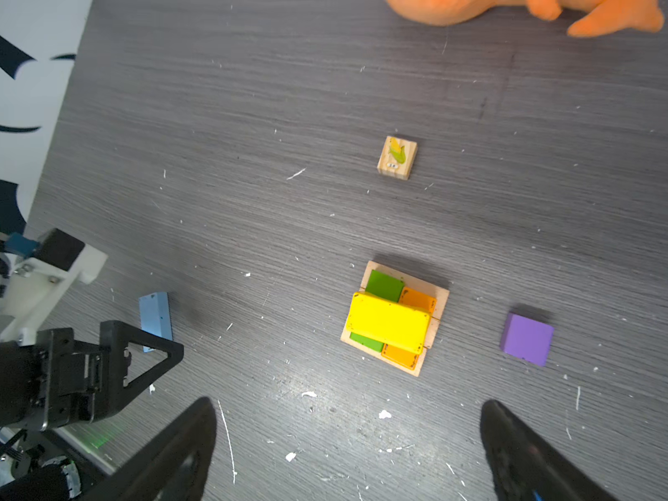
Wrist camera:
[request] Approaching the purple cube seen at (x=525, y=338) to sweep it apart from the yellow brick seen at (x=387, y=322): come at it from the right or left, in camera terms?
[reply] Left
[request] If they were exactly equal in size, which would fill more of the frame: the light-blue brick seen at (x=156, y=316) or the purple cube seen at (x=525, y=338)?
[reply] The purple cube
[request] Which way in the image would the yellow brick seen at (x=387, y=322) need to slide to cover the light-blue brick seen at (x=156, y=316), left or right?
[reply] Left
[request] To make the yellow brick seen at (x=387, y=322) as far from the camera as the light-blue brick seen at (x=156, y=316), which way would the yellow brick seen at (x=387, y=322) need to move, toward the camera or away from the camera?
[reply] Away from the camera
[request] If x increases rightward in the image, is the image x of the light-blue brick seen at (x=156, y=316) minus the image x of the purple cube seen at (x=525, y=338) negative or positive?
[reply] Negative
